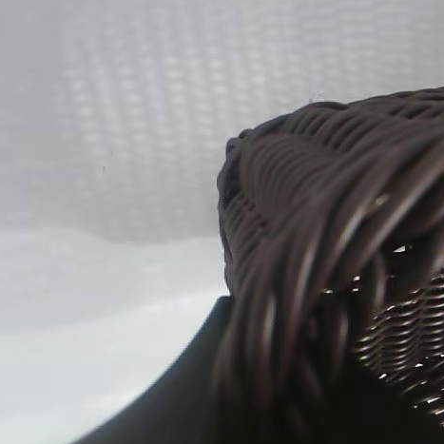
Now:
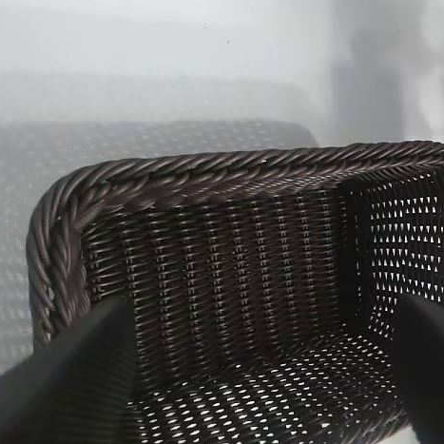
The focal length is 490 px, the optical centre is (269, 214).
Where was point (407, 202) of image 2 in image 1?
out of view
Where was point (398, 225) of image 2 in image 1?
out of view
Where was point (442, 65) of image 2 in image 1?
out of view
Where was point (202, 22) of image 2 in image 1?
out of view
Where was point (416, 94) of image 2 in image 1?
out of view
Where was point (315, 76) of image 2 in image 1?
out of view
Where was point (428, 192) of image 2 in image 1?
out of view
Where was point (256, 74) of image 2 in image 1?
out of view
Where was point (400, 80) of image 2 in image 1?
out of view
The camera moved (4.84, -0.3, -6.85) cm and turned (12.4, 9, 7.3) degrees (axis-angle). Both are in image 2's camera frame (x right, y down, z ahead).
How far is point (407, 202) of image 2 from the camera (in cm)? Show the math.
Same point in image 1: out of view, so can't triangulate
Depth by eye ≈ 37.2 cm
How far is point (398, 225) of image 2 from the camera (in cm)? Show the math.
Same point in image 1: out of view, so can't triangulate
Depth by eye ≈ 38.1 cm
